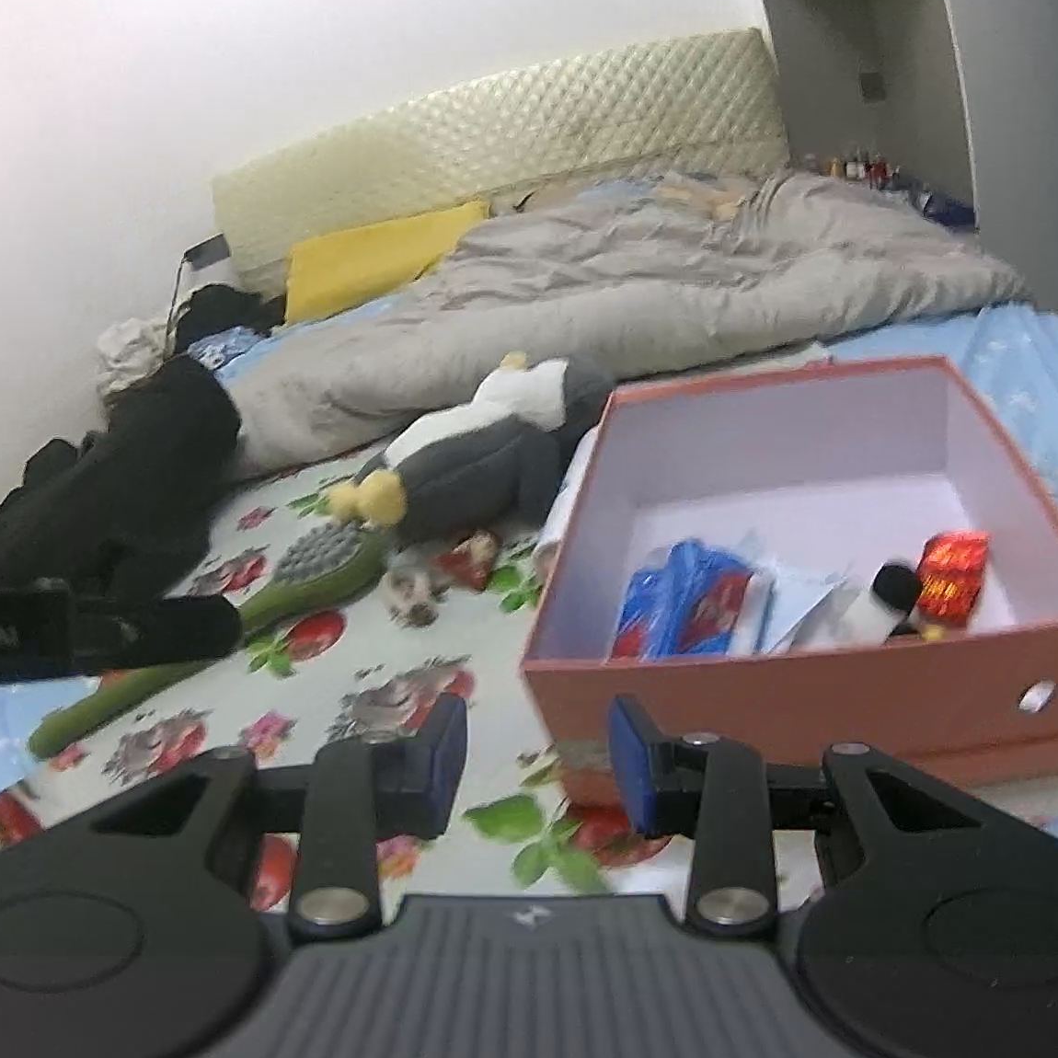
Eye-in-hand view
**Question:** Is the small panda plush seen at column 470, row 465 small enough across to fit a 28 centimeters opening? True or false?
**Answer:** True

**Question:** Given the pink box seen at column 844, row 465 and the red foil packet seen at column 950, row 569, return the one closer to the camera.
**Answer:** red foil packet

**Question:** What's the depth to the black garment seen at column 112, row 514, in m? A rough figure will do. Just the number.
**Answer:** 0.75

